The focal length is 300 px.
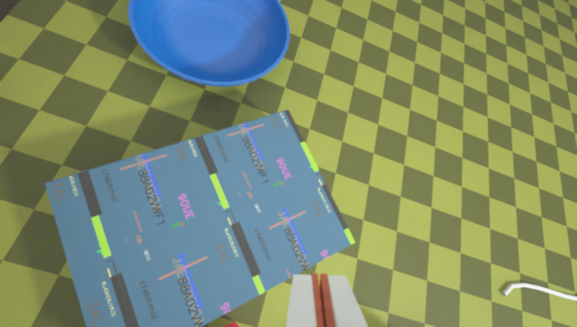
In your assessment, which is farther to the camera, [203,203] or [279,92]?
[279,92]

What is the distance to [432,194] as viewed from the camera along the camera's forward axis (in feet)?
1.03

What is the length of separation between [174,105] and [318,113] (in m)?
0.14

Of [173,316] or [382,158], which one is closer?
[173,316]

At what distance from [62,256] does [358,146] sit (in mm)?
263

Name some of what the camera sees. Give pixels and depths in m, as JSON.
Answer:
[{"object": "book", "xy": [195, 225], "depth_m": 0.207}, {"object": "bowl", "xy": [212, 37], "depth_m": 0.301}]

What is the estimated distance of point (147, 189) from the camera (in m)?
0.21

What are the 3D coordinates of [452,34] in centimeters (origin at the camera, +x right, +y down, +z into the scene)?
(22.5, -17.7, 41.3)

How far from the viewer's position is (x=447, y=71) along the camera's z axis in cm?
38.5

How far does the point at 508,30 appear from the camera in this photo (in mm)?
453

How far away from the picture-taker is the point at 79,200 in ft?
0.63

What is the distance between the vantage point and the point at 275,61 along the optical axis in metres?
0.28

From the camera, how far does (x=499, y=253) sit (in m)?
0.31

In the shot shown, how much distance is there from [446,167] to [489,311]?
143 mm

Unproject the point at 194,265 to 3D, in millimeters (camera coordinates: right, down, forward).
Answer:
(-62, 67, 198)

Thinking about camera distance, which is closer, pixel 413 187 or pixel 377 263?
pixel 377 263

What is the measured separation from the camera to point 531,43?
0.46 meters

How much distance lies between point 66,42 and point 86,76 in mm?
38
